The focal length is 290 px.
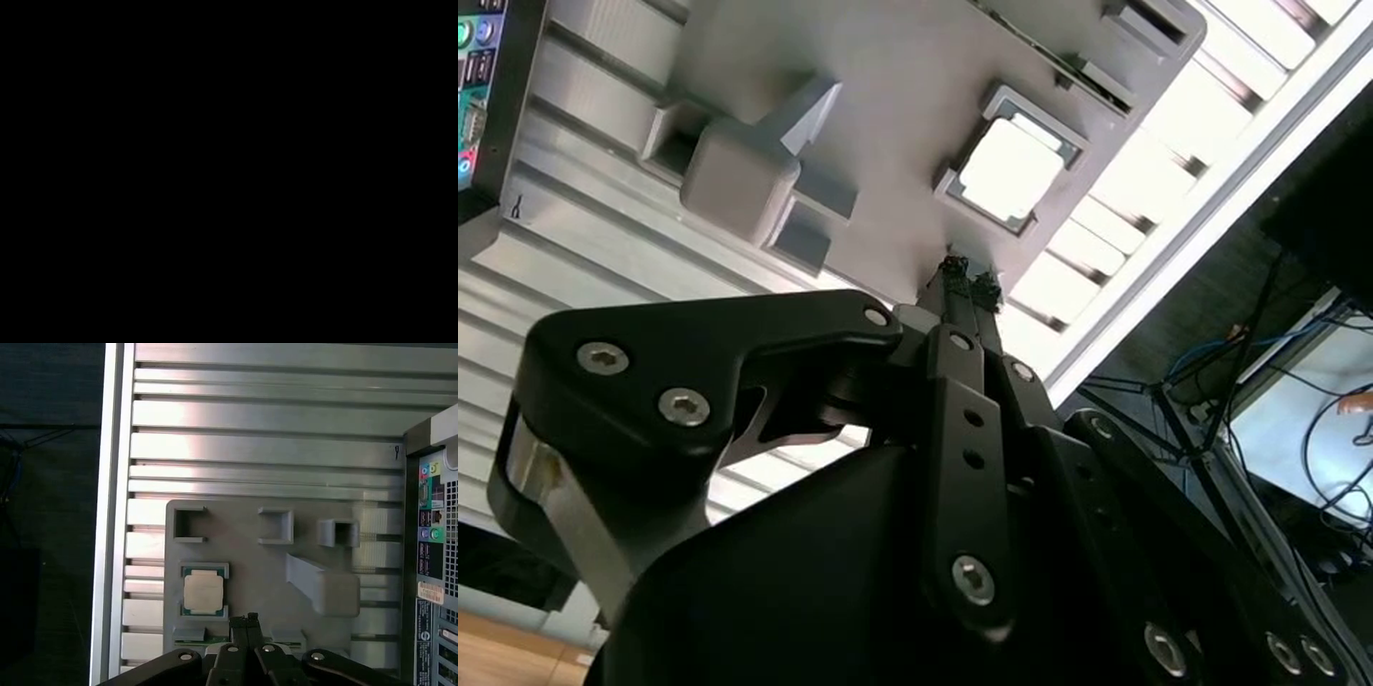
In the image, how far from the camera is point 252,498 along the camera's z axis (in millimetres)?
339

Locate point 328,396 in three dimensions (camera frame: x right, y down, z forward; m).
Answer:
(0.123, -0.147, 0.342)

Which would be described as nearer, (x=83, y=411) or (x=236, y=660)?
(x=236, y=660)

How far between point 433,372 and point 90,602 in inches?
51.06

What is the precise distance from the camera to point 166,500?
33.9cm

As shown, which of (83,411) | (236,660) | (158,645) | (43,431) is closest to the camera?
(236,660)

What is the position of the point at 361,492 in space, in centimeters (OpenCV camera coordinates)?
(16.1, -3.0, 33.8)

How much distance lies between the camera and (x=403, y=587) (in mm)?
318

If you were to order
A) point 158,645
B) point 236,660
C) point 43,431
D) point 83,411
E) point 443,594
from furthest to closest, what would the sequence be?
point 83,411 > point 43,431 > point 158,645 > point 443,594 > point 236,660

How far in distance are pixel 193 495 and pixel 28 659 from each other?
4.318 ft

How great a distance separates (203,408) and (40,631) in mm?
1285

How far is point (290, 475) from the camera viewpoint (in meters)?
0.340

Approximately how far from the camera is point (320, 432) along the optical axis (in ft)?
1.118

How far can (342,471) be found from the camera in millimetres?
340

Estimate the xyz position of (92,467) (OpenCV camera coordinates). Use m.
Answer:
(-0.583, -0.217, 1.214)

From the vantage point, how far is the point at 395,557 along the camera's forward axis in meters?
0.336

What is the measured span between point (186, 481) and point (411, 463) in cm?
26.1

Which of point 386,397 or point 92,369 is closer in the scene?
point 386,397

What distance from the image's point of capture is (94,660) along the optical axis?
33.4 cm

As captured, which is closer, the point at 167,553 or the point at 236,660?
the point at 236,660

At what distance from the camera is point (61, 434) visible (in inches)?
43.38

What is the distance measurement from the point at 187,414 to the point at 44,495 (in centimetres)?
114.0

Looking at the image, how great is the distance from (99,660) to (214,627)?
0.469 feet
